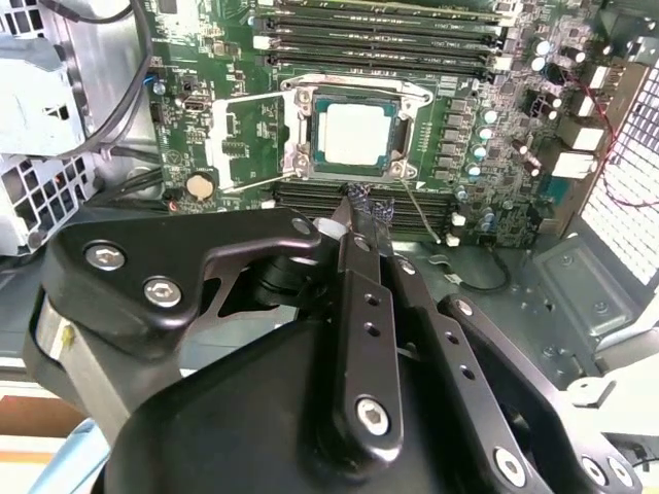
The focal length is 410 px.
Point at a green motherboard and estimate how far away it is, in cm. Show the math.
Location: (286, 102)
Edge pixels: (154, 123), (558, 123)
Span in the image = 558 - 154 = 404 px
Actual span: about 28.5 cm
Distance from the camera = focal length * actual span / span in the image = 410 * 28.5 / 404 = 28.9 cm
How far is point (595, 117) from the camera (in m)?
0.26
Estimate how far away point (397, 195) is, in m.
0.32
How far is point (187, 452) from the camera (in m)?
0.05
